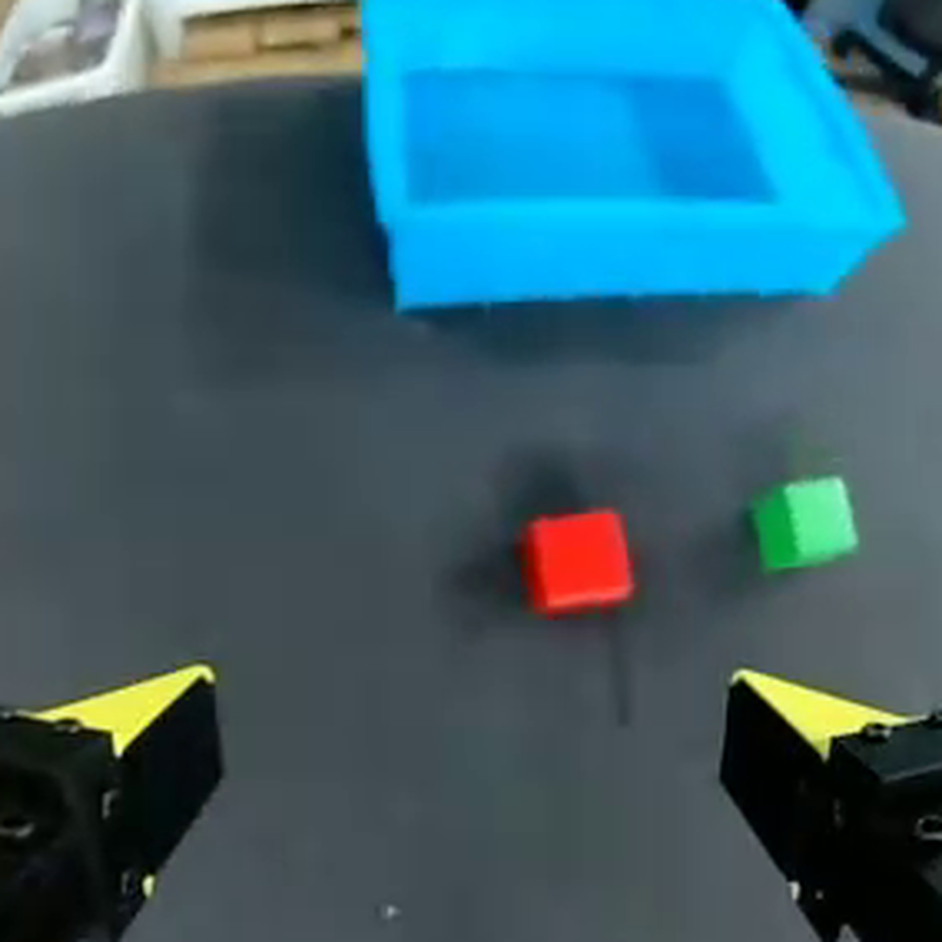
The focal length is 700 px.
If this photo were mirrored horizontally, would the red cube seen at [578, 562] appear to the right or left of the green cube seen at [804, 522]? right
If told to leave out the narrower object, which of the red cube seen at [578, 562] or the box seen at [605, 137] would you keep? the box
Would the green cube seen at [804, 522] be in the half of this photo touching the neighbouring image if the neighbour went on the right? yes
